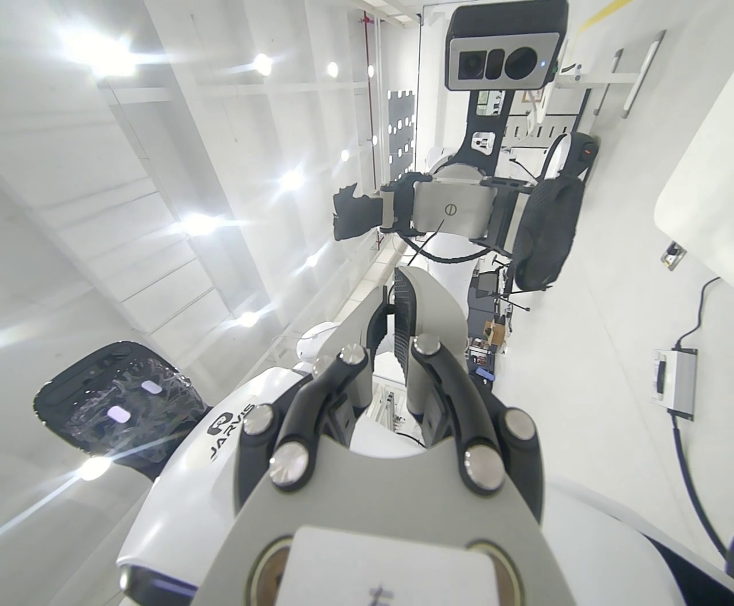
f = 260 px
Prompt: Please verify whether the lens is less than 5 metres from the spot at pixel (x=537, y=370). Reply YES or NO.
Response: YES.

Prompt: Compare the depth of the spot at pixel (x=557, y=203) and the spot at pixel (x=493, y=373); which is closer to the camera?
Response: The spot at pixel (x=557, y=203).

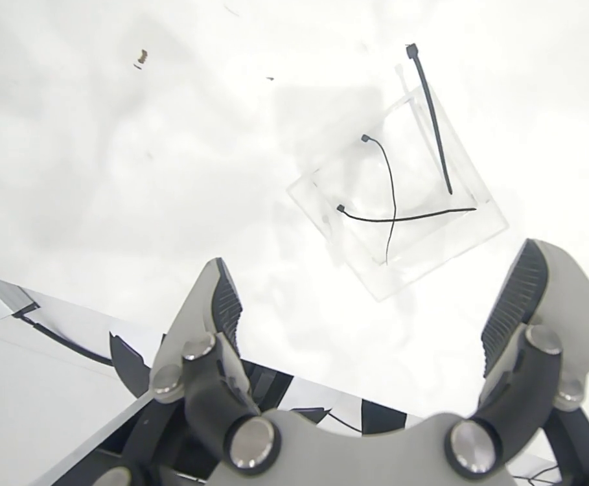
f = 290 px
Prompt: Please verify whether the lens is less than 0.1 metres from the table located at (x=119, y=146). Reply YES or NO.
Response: NO.

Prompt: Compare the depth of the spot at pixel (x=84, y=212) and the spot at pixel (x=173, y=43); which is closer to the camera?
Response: The spot at pixel (x=173, y=43).

